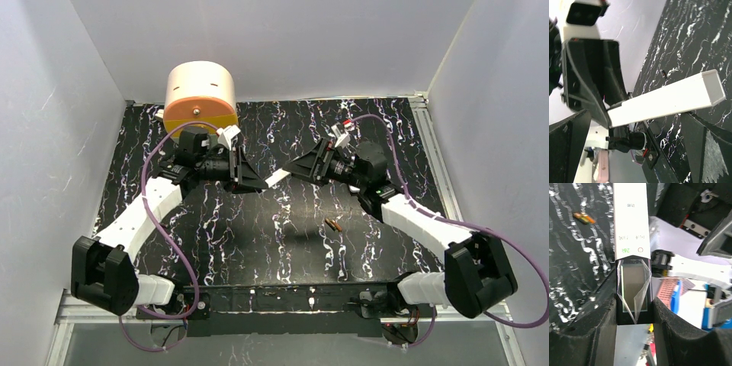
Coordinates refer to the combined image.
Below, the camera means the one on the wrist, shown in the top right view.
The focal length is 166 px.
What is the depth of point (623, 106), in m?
0.18
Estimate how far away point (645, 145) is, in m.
0.57
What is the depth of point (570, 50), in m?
0.21
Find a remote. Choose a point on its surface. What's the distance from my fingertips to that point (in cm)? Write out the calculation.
Where the fingertips would meet: pixel (634, 112), depth ≈ 14.9 cm
Remote: pixel (664, 101), depth ≈ 13.4 cm
Ahead = object depth − fingertip depth = 13.4 − 14.9 = -1.5 cm
Right of the fingertips ≈ 2.5 cm
Down from the fingertips ≈ -1.1 cm
Straight-line distance = √(ahead² + right² + down²) = √((-1.5)² + 2.5² + (-1.1)²) = 3.1 cm
